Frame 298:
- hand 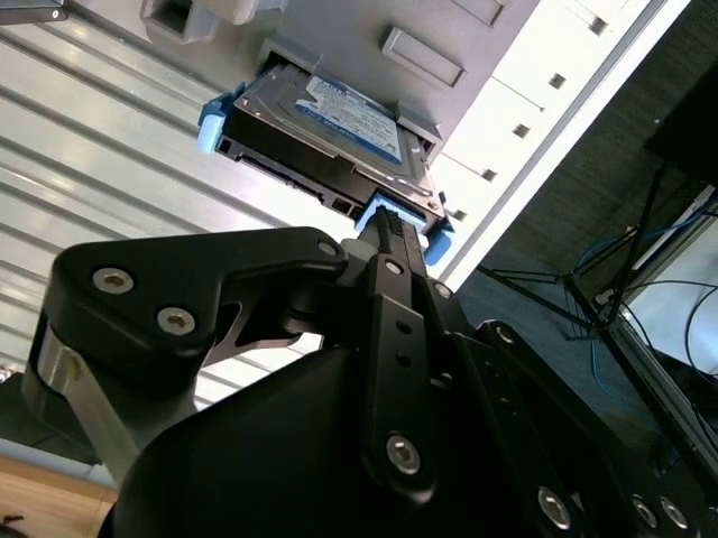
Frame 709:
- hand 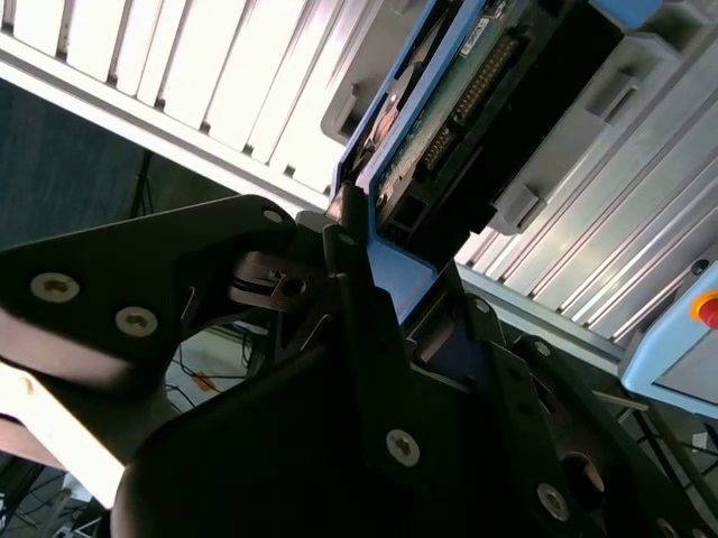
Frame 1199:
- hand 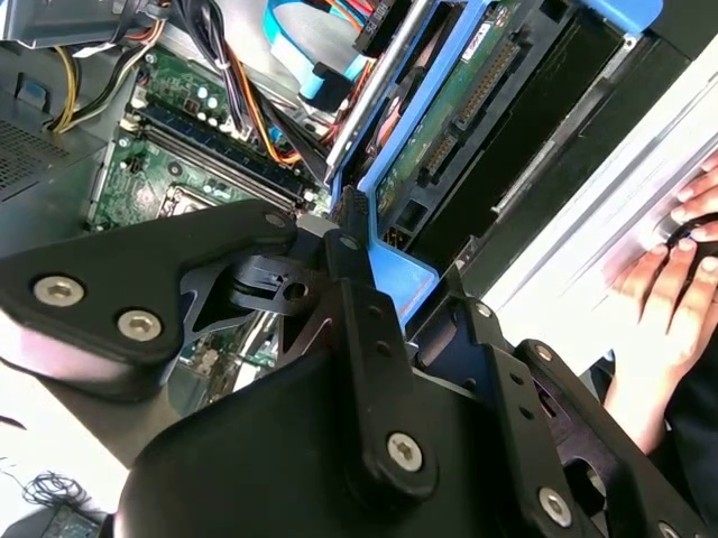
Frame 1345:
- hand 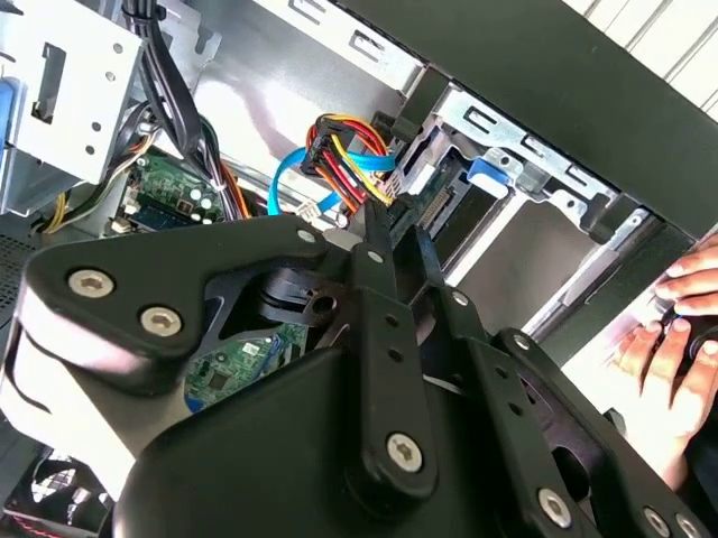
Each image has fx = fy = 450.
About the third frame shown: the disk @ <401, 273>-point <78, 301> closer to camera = point <78, 301>
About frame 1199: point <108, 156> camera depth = 14.5 inches
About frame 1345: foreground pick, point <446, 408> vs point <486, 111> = point <446, 408>
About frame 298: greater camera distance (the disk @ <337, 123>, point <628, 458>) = the disk @ <337, 123>
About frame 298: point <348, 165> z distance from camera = 7.3 inches
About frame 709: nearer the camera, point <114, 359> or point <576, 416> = point <114, 359>
